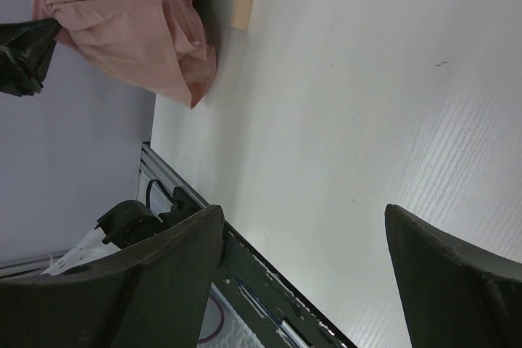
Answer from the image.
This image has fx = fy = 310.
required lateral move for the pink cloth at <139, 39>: left
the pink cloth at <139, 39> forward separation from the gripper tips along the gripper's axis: 12.8 in
